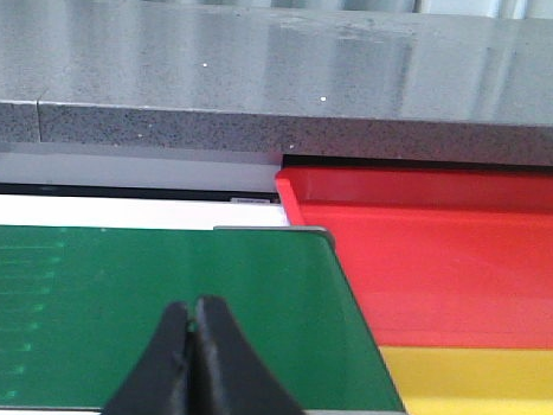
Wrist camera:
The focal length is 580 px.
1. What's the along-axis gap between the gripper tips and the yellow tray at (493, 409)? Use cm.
17.6 cm
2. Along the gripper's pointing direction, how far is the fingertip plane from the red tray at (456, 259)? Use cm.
33.7 cm
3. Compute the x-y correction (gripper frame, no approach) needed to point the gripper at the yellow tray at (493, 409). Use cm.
Right by 17.0 cm / down by 16.9 cm
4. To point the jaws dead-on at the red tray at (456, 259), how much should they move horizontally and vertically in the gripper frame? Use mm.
Right by 214 mm / down by 156 mm
